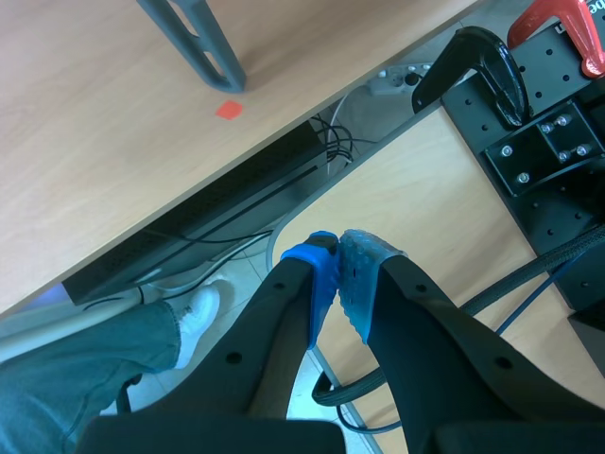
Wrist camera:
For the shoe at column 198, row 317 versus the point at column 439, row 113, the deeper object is the shoe at column 198, row 317.
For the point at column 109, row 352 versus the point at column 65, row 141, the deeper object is the point at column 109, row 352.
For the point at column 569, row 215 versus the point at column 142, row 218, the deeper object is the point at column 142, row 218.
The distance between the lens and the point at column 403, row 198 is 37.7 cm.
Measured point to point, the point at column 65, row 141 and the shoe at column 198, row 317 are 72.7 cm apart.
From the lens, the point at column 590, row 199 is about 35.2 cm away.
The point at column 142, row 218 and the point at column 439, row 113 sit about 33.9 cm from each other.
